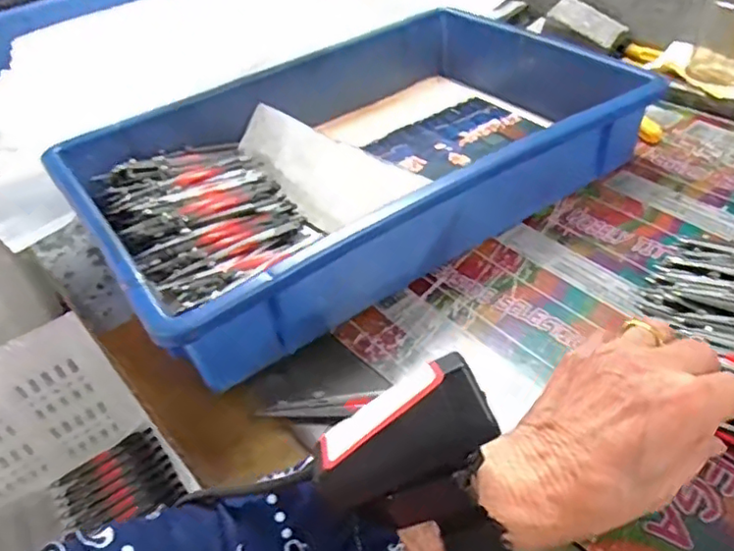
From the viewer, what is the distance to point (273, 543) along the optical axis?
0.756 ft

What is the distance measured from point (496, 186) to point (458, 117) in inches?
8.13

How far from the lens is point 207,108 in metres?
0.551

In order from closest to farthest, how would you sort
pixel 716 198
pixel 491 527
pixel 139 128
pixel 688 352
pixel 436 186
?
pixel 491 527 < pixel 688 352 < pixel 436 186 < pixel 716 198 < pixel 139 128

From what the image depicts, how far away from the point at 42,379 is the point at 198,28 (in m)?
0.531

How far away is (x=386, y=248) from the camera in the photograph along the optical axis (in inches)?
15.34

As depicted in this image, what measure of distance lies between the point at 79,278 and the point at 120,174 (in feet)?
0.296

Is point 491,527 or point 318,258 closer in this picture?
point 491,527

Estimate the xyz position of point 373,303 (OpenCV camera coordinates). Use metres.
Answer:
(0.005, 0.020, 0.417)

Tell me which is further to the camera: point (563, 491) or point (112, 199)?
point (112, 199)

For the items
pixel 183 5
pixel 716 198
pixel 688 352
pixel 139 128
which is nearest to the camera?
pixel 688 352

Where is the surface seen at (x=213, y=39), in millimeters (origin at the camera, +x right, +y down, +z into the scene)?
(-226, -348, 924)

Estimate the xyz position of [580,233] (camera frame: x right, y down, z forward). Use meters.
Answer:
(0.164, -0.032, 0.452)

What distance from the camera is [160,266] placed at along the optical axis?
447 millimetres

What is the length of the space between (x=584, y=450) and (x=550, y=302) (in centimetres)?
18.2

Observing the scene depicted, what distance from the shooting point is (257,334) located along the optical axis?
0.363 m

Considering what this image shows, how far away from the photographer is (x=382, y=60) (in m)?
0.637

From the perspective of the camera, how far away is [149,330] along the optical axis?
0.325m

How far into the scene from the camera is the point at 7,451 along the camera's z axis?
0.674 metres

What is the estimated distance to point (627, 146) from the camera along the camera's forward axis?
494 millimetres

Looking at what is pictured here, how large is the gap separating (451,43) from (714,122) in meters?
0.275

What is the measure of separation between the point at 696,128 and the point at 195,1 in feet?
2.187

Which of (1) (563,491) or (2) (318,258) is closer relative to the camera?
(1) (563,491)
